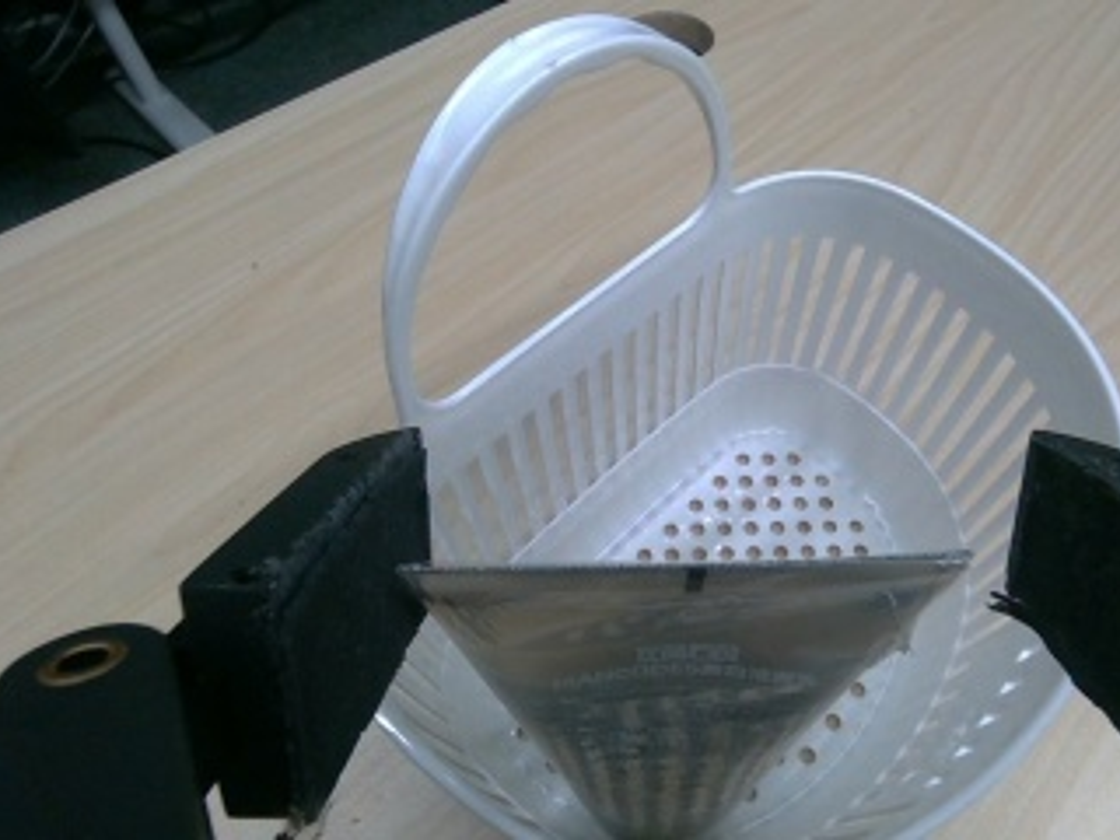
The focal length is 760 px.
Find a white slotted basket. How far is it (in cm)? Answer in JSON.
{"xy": [782, 400], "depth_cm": 25.0}
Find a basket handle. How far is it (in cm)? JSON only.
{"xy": [568, 47], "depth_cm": 11.7}
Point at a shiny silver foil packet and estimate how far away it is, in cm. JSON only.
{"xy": [663, 666], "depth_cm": 9.2}
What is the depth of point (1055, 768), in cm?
20.8
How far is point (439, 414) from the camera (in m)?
0.141
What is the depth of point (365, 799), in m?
0.197
